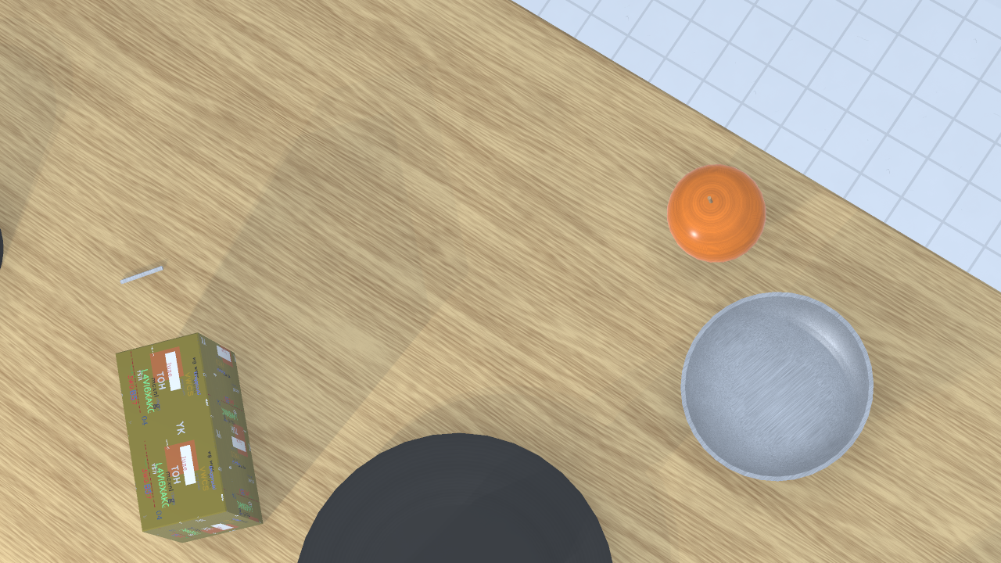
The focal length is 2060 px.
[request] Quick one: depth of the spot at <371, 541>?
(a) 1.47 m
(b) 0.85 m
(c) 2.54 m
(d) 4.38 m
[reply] a
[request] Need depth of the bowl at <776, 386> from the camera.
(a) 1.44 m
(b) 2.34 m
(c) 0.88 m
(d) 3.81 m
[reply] a
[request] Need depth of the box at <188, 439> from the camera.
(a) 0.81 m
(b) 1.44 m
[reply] b
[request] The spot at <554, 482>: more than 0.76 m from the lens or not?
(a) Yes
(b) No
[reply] a
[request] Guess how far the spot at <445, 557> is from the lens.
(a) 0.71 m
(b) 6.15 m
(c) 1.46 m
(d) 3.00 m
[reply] c
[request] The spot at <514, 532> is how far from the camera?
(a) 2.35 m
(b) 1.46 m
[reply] b
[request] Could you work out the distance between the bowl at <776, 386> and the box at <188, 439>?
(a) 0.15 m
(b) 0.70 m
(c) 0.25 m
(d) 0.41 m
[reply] d
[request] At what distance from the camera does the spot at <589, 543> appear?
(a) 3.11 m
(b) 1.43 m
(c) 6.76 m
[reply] b
